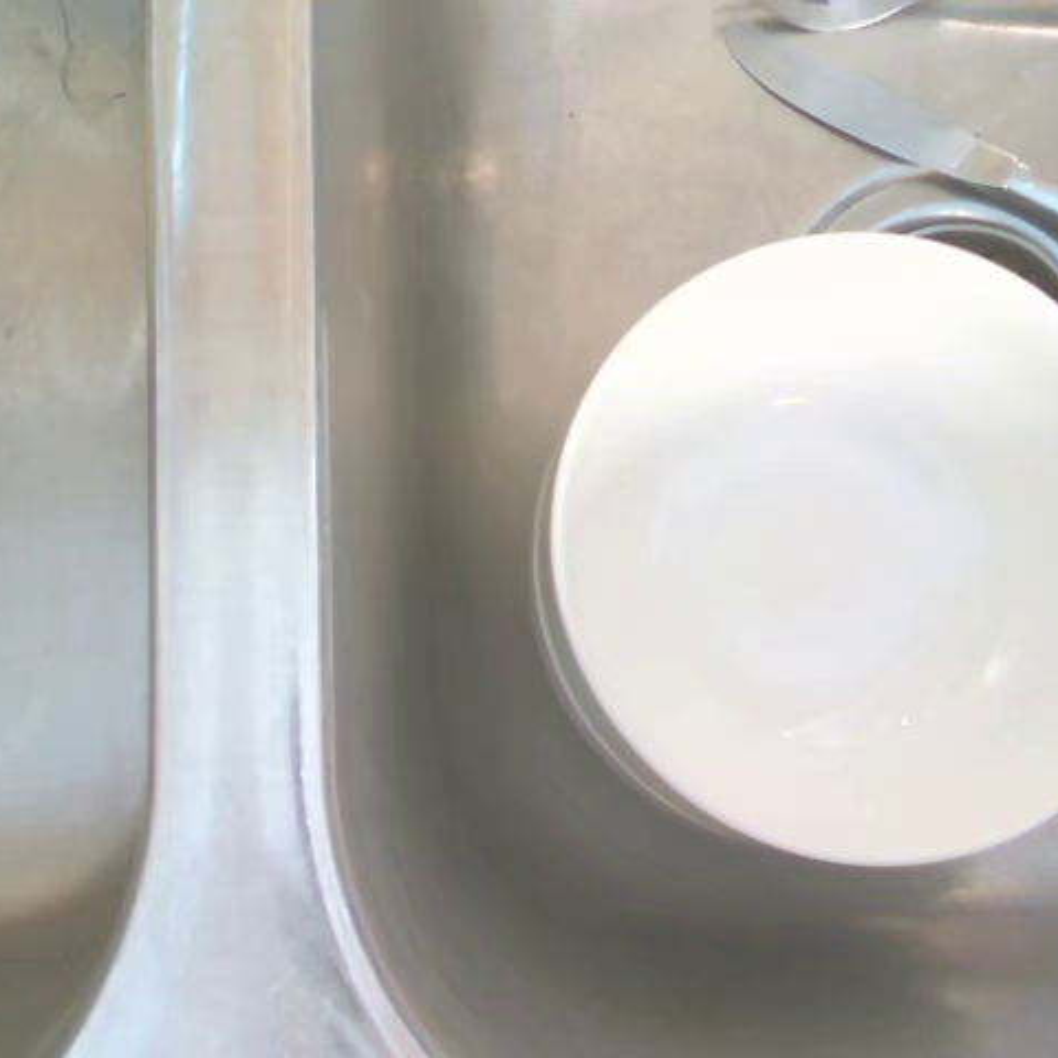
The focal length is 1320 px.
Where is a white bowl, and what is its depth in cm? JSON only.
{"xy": [865, 543], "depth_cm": 35.6}
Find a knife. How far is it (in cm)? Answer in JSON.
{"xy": [876, 106], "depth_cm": 44.9}
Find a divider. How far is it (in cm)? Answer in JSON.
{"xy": [230, 552], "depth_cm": 23.2}
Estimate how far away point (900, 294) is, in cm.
33.9
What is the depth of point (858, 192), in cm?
44.7
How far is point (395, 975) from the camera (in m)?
0.231
